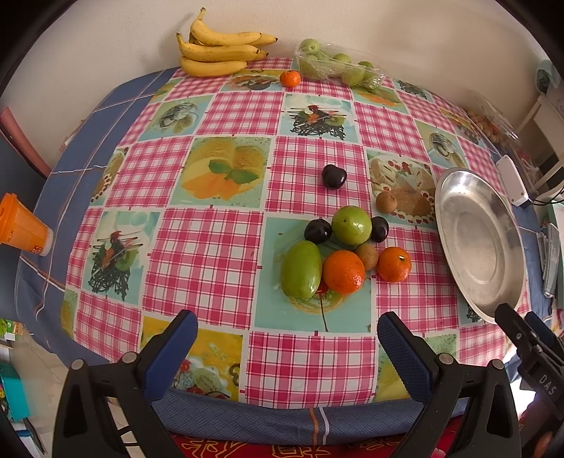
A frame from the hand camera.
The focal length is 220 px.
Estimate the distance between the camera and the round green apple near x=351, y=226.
Approx. 185 millimetres

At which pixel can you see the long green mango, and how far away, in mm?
x=301, y=270, 180 millimetres

